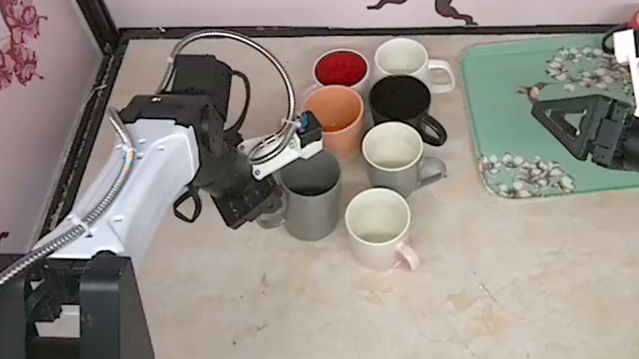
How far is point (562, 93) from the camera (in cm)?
114.6
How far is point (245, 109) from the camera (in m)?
0.792
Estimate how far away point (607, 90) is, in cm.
114.5
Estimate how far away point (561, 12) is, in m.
1.252
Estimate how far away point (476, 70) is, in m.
1.178
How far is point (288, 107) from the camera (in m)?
0.792
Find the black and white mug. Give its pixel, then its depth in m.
(393, 99), 1.016 m
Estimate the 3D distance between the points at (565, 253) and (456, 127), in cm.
25.4
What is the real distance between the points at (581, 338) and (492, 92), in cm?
41.1
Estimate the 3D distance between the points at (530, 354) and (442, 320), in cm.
11.6
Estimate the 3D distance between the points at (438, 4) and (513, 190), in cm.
38.1
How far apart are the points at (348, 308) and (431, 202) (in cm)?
19.0
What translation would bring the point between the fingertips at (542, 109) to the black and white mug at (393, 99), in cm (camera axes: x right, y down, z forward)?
-16.8, -1.1, 25.0
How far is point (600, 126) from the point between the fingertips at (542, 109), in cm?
9.4
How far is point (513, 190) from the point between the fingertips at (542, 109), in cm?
28.9
